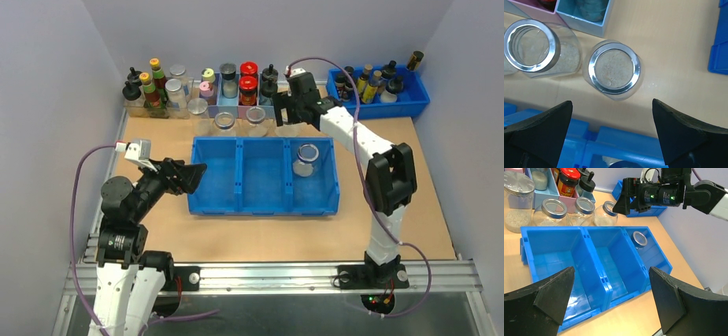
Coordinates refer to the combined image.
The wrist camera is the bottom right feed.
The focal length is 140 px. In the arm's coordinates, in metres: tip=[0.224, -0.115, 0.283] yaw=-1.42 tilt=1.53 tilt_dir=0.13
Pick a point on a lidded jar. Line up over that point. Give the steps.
Lidded jar: at (517, 197)
Spot straight below the gripper: (560, 317)
Offset right in the picture ≈ -0.171 m
Offset up in the picture ≈ 0.211 m
Picture right, in the arm's axes = (cos(yaw), sin(yaw)) = (cos(-1.42), sin(-1.42)) = (0.150, -0.989)
Picture up, in the arm's axes = (-sin(yaw), cos(yaw)) = (0.989, 0.150)
Move = offset right × picture right + offset up × picture up = -0.171 × (0.150, -0.989) + 0.211 × (0.989, 0.150) = (0.183, 0.201) m
Target = tip + move = (0.224, -0.115) + (0.183, 0.201) = (0.407, 0.086) m
Distance to move = √(0.183² + 0.201²) = 0.272 m
Already lined up (within 0.02 m)? 0.272 ≥ 0.02, so no
